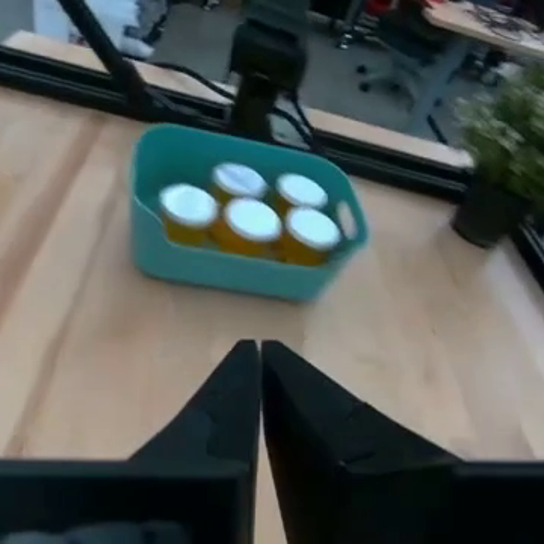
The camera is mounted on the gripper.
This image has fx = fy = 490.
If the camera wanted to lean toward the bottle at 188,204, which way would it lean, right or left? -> left
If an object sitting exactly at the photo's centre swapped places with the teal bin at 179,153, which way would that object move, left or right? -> left
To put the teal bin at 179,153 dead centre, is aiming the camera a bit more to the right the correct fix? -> no
